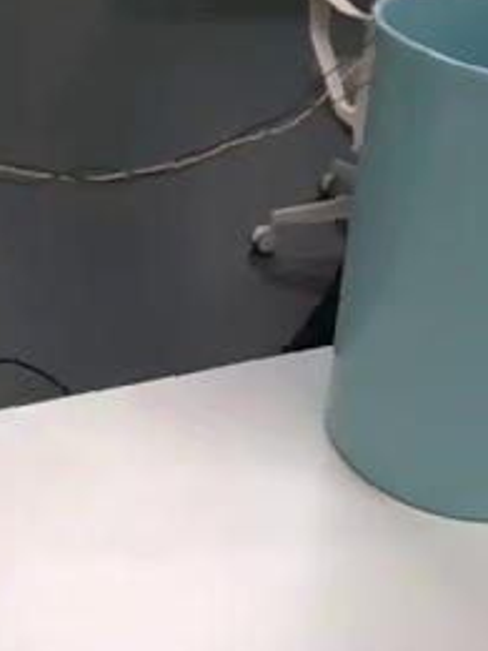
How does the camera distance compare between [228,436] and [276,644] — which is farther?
[228,436]

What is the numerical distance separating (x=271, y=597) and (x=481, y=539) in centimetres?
11.2

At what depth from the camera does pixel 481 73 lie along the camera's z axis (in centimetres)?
36.5

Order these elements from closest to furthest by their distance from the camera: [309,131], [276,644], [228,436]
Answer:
[276,644]
[228,436]
[309,131]

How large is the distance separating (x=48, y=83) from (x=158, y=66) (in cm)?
44.4

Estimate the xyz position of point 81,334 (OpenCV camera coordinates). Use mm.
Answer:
(-337, 17, 2071)

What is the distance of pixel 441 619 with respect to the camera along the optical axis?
16.77 inches

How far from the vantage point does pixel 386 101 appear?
0.412 metres

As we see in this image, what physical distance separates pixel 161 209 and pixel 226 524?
85.23 inches

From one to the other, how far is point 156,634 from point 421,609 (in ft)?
0.380

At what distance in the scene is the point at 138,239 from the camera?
2.442 meters

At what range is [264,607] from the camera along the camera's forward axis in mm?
425

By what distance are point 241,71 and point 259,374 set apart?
124.51 inches

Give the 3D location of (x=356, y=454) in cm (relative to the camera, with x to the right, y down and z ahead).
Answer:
(5.8, 6.5, 50.0)

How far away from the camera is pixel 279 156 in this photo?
2.955 m

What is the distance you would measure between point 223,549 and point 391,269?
149mm

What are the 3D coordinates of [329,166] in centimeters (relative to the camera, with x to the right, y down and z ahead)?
(25.4, -47.3, 290.2)

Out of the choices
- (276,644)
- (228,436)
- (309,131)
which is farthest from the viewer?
(309,131)

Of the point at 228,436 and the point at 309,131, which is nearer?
the point at 228,436

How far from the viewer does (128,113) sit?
10.280 feet

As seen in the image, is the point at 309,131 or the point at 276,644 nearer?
the point at 276,644

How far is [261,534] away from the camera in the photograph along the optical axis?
1.515ft

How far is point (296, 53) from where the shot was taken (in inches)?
150.16
